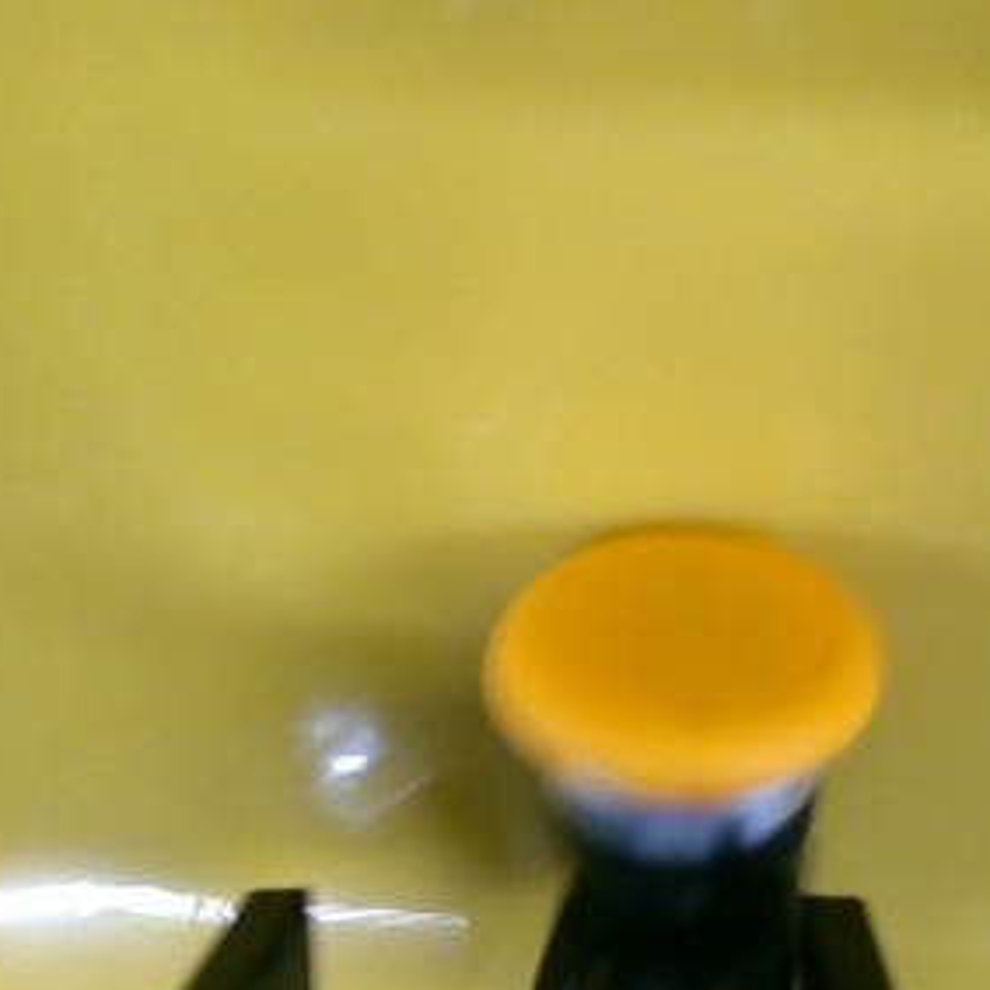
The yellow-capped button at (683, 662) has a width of 1.7 in.
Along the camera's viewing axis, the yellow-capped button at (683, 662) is 5.4 in out.
